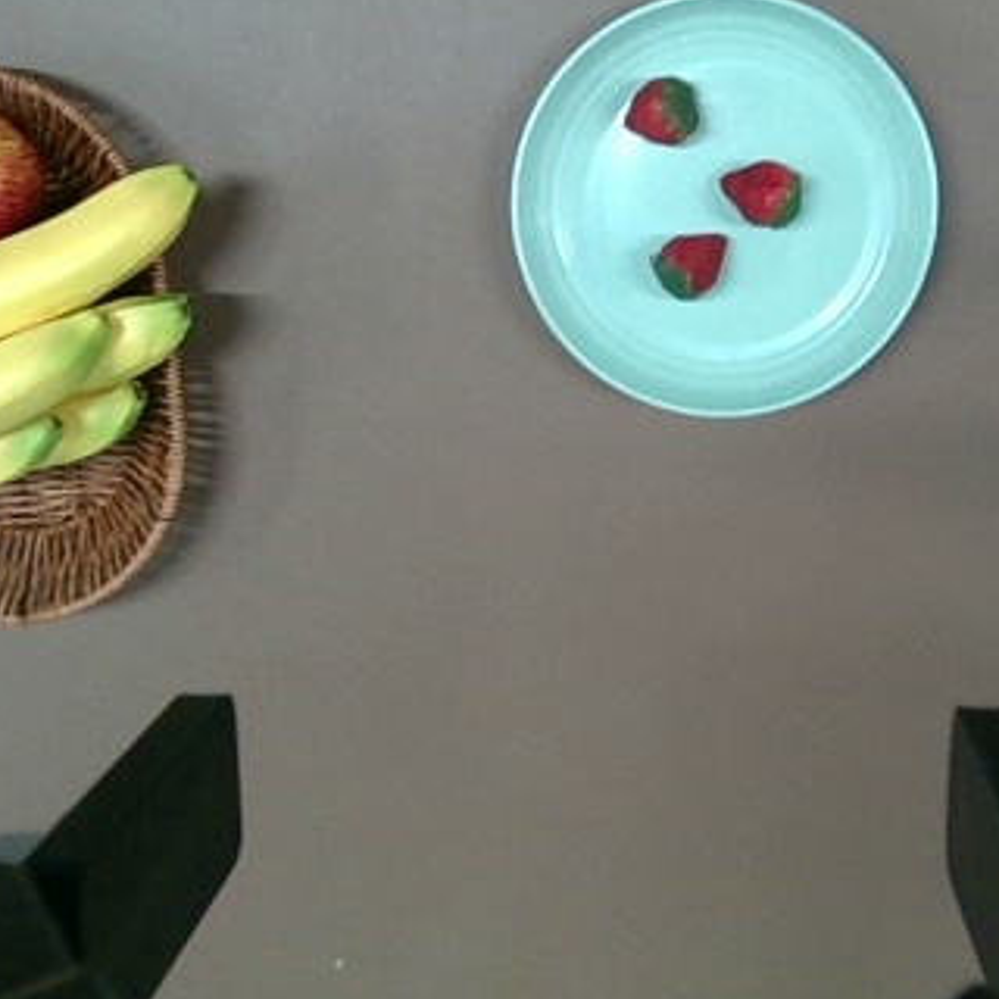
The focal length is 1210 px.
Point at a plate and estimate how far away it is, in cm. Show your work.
Location: (810, 298)
Edge pixels: (513, 202), (938, 202)
Span in the image = 938 - 513 = 425 px
True span: about 19.8 cm
Distance = focal length * true span / span in the image = 1210 * 19.8 / 425 = 56.4 cm
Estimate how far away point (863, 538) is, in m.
0.611
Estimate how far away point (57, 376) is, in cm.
52.6
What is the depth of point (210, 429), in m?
0.620
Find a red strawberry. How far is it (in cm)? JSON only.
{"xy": [666, 104], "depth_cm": 54.8}
